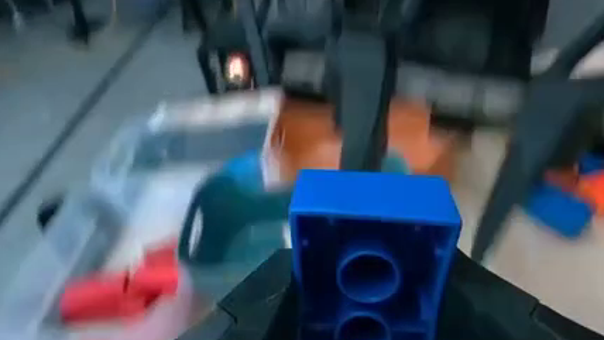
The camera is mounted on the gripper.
closest to lens, pixel (577,247) or pixel (249,61)	Pixel (577,247)
further back: pixel (378,312) or pixel (409,171)	Pixel (409,171)
pixel (582,296) camera range	36.5 cm
pixel (20,280)-pixel (4,119) closer to camera	Pixel (20,280)
3D dist pixel (20,280) to pixel (249,61)	180.3 cm
